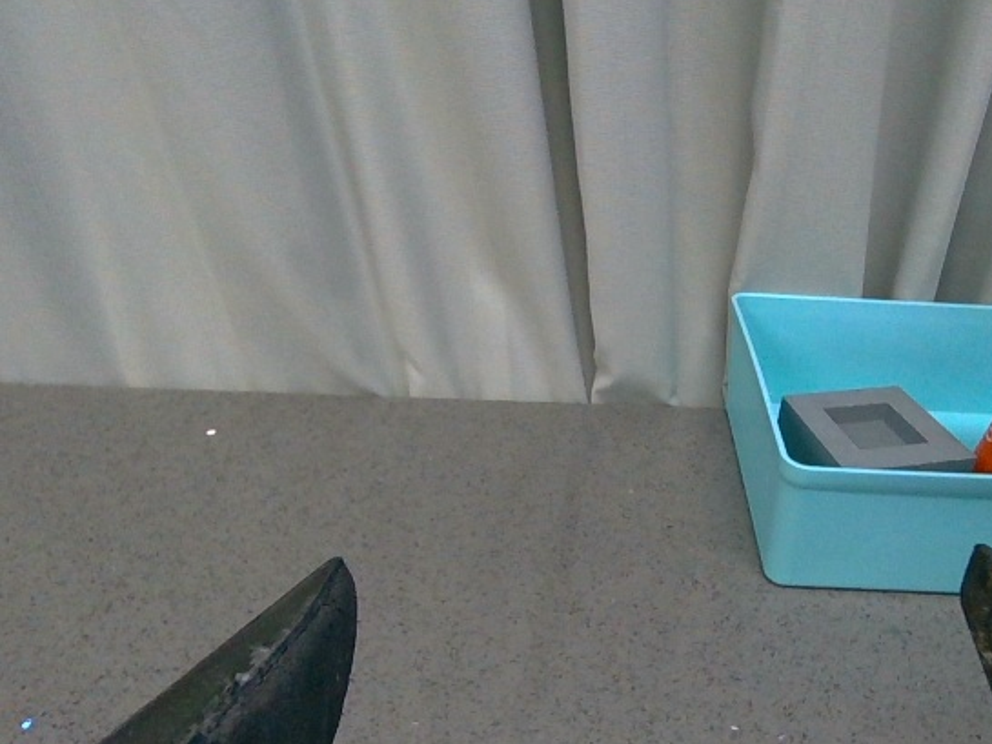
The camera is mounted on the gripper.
Tell me the along-axis distance from the gripper's tips to the box at pixel x=856, y=532. Measure in millimeters. 266 mm
What lateral offset separates the box at pixel x=856, y=532 from the gripper's fingertips in millimeters? 153 mm right
